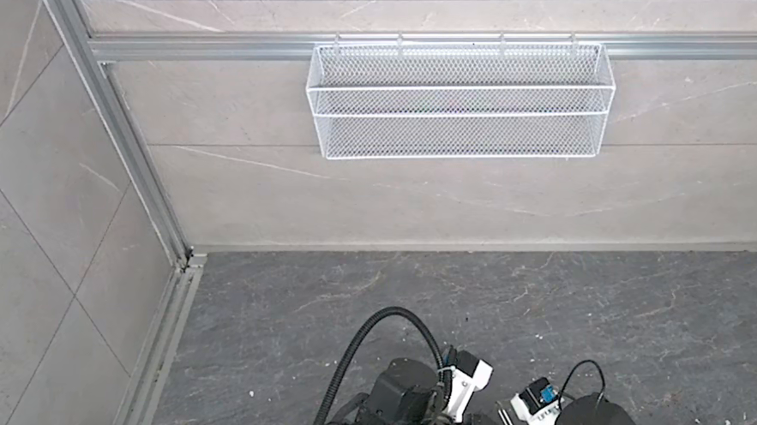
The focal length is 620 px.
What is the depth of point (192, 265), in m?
1.244
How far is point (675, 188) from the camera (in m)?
1.163
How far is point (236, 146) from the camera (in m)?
1.090
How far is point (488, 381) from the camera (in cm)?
77.2
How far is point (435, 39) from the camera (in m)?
0.916
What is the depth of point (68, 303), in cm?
92.2
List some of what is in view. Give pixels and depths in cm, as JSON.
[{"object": "white wire mesh basket", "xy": [369, 110], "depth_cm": 102.3}]
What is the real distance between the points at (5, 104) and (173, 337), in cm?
46.1
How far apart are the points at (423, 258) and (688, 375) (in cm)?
52.8
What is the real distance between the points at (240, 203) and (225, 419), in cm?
42.2
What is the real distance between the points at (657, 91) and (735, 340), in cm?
45.1
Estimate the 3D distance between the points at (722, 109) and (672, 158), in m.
0.112
